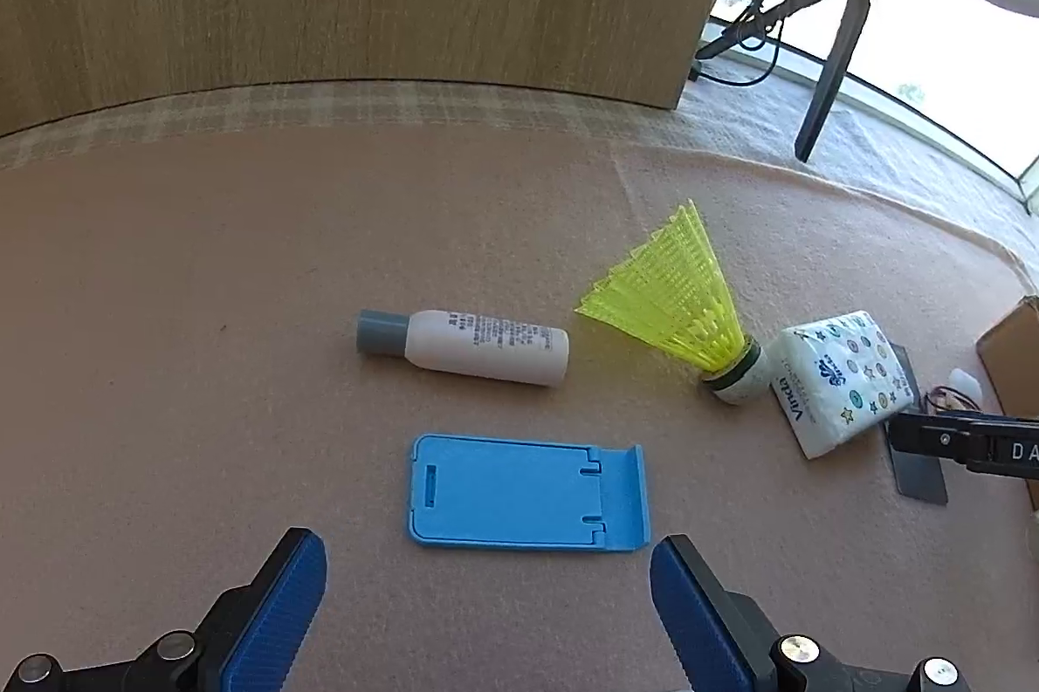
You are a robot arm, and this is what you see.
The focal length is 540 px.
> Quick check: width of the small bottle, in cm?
2.0 centimeters
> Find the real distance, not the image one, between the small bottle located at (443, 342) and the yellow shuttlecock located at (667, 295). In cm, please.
7.8 centimeters
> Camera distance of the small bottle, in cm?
17.5 centimeters
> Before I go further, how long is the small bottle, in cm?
7.1 centimeters
